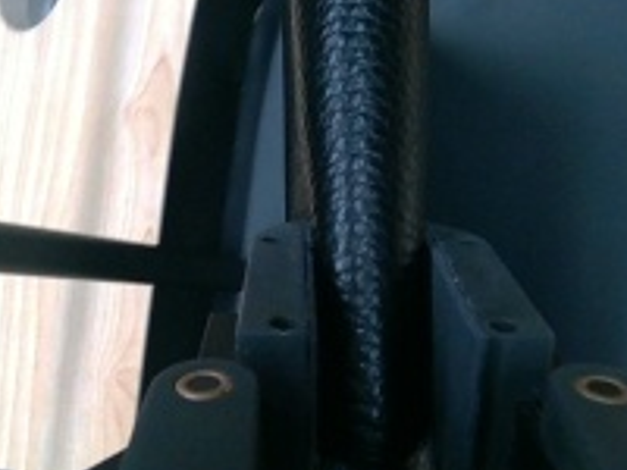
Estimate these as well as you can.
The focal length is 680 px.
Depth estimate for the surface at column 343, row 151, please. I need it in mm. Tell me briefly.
Looks like 101 mm.

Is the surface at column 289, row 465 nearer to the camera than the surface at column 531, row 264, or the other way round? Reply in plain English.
The surface at column 289, row 465, by the look of it.

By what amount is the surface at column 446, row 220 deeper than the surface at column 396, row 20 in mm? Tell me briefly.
98 mm more distance.

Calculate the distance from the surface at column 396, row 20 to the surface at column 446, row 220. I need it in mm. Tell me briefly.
Estimated: 105 mm.

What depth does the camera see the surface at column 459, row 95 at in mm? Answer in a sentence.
It's about 201 mm away.

